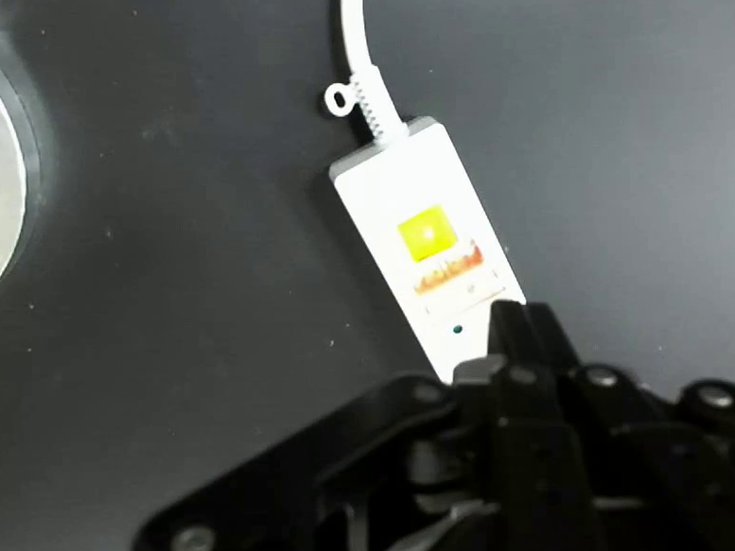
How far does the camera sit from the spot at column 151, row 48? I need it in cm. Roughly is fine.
Close to 28 cm.
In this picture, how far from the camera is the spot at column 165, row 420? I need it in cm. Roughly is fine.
Roughly 34 cm.
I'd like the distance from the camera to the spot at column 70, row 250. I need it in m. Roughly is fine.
0.31 m.
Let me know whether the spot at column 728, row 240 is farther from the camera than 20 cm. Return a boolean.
true
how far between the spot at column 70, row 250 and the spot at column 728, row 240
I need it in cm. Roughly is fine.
About 31 cm, straight-line.
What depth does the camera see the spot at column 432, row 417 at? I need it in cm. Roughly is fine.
The spot at column 432, row 417 sits about 12 cm away.
